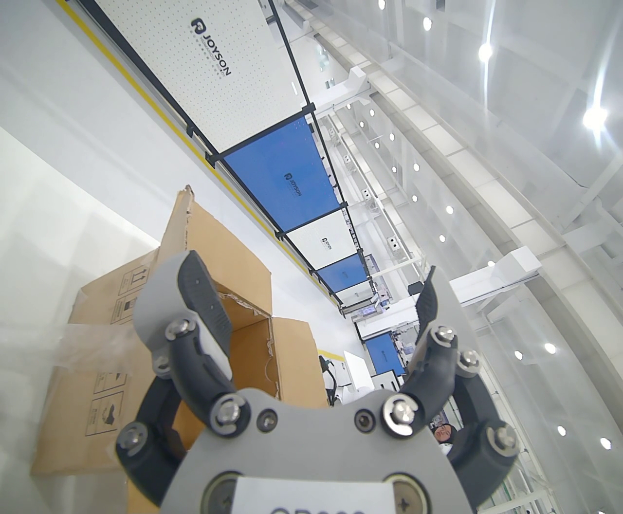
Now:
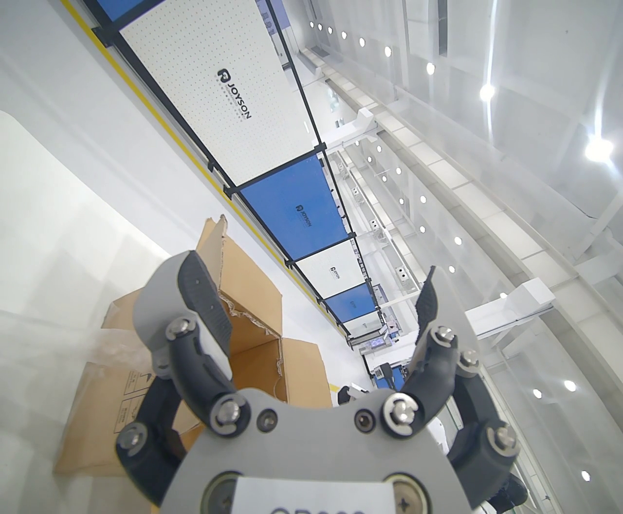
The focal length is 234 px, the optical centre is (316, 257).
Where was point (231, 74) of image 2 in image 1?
[206, 24]
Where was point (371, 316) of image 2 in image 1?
[363, 286]
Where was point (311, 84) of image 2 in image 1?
[298, 40]
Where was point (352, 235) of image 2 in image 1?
[344, 205]
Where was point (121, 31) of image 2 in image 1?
out of view
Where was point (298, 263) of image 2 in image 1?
[288, 234]
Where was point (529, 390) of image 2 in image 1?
[511, 352]
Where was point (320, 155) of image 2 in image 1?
[309, 119]
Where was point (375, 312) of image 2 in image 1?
[366, 282]
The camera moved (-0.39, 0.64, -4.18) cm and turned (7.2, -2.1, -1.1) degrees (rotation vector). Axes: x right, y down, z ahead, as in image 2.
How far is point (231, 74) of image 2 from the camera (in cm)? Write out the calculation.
Same point in image 1: (206, 24)
Lens distortion: too large to triangulate
Depth ≈ 177.1 cm
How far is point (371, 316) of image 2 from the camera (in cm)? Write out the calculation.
Same point in image 1: (363, 286)
Lens distortion: small
Corrected for the turn = (363, 286) rotated by (-7.2, 2.1, 1.1) degrees = (372, 318)
Parallax in y = 318 - 316 = 2 px, too small to triangulate
Depth ≈ 527.3 cm
